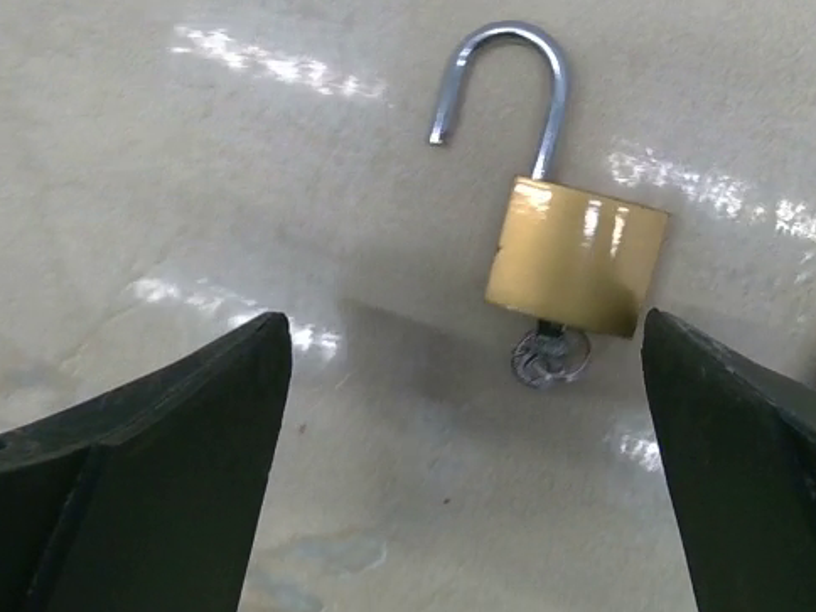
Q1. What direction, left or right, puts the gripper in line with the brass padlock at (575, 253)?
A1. right

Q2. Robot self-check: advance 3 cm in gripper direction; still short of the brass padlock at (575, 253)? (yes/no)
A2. no

